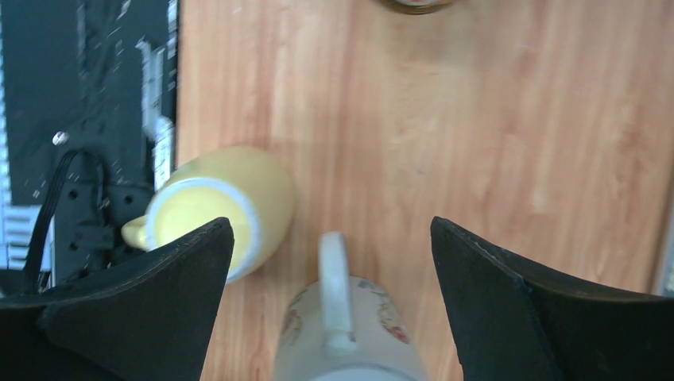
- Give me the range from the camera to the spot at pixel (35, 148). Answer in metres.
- 0.246 metres.
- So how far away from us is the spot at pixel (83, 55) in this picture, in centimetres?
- 24.0 centimetres.
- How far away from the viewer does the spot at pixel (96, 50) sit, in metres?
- 0.240 metres.
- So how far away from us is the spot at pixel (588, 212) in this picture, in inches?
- 11.2 inches.
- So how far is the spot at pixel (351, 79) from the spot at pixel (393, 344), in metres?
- 0.185 metres.
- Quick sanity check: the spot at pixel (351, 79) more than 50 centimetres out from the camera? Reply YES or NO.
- NO.
